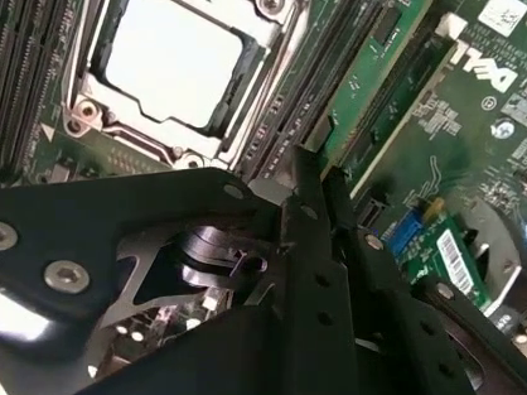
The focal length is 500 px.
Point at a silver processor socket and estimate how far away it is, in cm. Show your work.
Pixel: (192, 35)
Edges: (82, 13), (282, 75)
Size in the image = √((282 - 82)² + (75 - 13)²) = 209 px
Physical size ≈ 7.6 cm
Depth = focal length · physical size / size in the image = 500 · 7.6 / 209 = 18.2 cm
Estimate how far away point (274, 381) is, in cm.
7.2
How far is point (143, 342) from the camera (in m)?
0.253
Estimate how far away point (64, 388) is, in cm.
7.1
